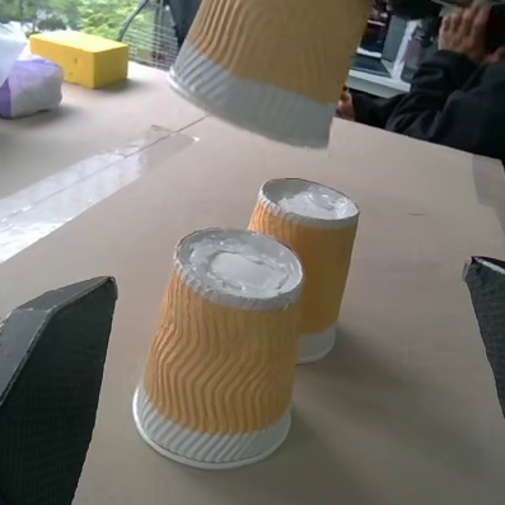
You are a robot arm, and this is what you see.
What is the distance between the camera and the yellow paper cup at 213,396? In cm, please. I'd estimate 20.1 cm.
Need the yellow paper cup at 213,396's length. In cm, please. Probably 10.0 cm.
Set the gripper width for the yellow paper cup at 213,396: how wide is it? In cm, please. 5.9 cm or so.
